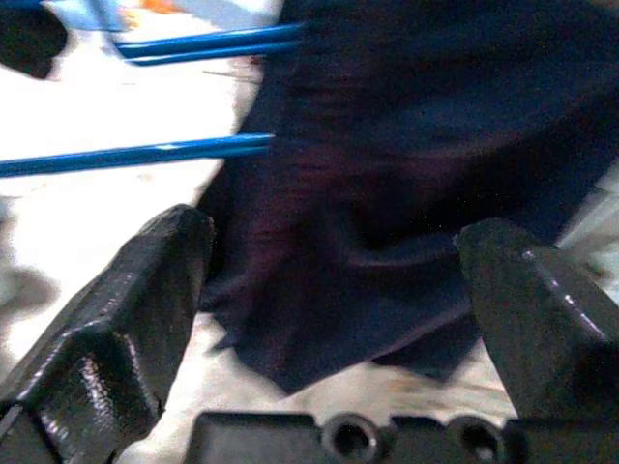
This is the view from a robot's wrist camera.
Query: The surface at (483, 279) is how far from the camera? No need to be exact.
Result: The depth is 9 centimeters.
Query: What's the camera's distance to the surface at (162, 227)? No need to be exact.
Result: That's 8 centimeters.
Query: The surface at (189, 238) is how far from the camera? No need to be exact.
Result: 9 centimeters, roughly.
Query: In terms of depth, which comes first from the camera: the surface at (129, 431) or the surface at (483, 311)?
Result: That's the surface at (129, 431).
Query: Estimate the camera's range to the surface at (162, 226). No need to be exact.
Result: Roughly 8 centimeters from the viewpoint.
